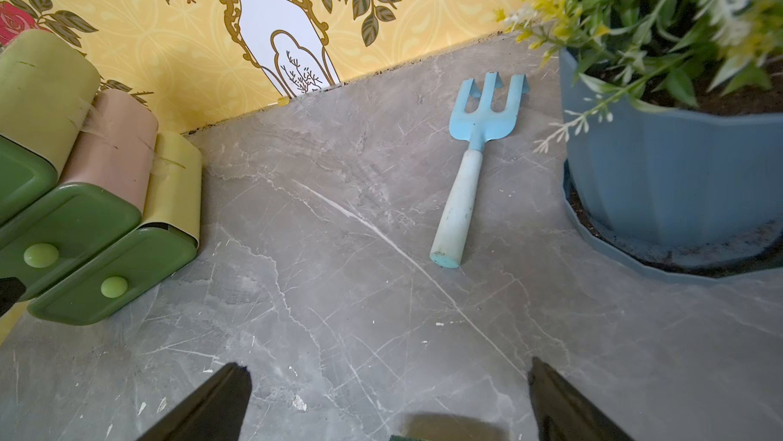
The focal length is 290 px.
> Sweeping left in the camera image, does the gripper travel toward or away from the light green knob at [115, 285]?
Toward
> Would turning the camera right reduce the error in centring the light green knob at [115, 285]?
No
